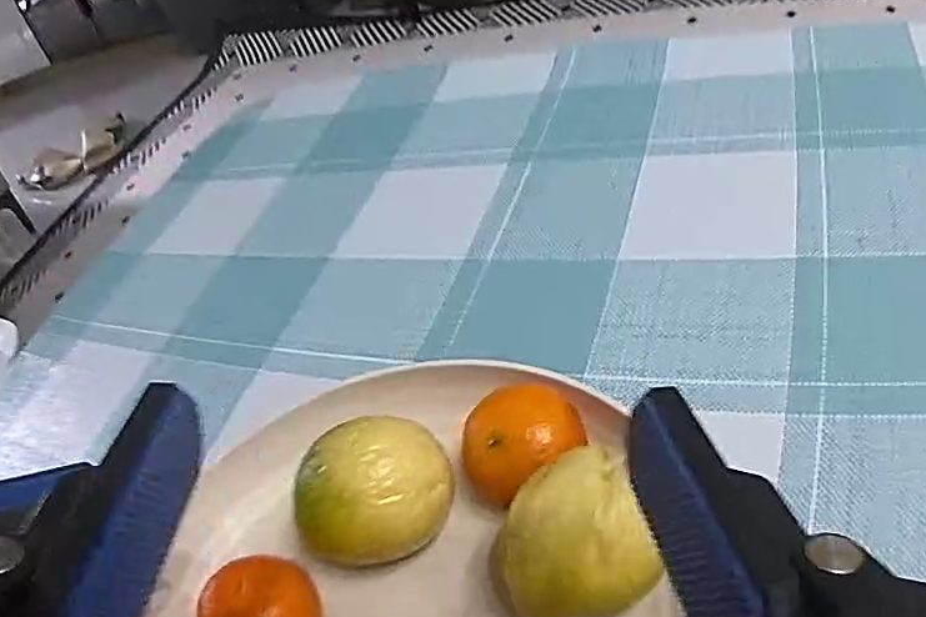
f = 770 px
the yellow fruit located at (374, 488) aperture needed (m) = 0.05
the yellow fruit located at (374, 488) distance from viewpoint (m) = 0.21
